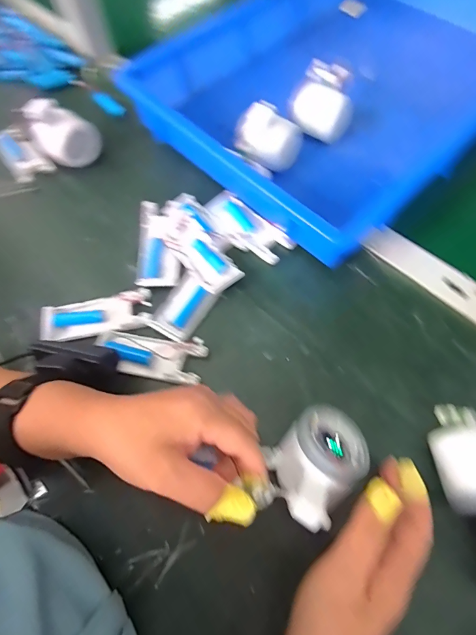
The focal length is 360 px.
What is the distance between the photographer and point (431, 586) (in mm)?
289

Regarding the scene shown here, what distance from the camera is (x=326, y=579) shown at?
9.15 inches

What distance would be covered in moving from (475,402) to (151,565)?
0.312m

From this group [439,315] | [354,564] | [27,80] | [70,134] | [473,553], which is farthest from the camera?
[27,80]

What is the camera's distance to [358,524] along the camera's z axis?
0.238 meters

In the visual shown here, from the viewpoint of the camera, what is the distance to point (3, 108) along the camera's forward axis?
1.859 ft

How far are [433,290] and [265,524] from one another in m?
0.287

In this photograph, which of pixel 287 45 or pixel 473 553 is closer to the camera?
pixel 473 553

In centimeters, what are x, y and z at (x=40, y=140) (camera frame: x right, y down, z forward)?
(-24.5, -22.2, 45.6)

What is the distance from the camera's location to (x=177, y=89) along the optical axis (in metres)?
0.482

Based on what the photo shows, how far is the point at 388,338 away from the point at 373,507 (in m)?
0.177

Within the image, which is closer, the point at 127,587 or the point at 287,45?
the point at 127,587

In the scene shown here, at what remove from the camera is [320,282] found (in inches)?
15.87

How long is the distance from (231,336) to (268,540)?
0.595ft

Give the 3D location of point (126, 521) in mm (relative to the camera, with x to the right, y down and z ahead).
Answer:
(-92, 171, 321)

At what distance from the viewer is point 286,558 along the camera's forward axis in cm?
29.6

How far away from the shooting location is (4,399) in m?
0.271

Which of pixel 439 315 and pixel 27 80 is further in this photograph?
pixel 27 80

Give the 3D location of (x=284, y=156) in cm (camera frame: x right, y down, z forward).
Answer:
(5.7, -19.5, 42.6)

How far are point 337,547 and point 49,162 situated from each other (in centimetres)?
51.9

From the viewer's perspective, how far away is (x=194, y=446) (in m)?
0.240

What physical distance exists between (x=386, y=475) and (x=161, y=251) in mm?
308

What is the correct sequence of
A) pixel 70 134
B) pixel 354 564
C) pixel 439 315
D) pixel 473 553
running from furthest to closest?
pixel 70 134 > pixel 439 315 > pixel 473 553 > pixel 354 564
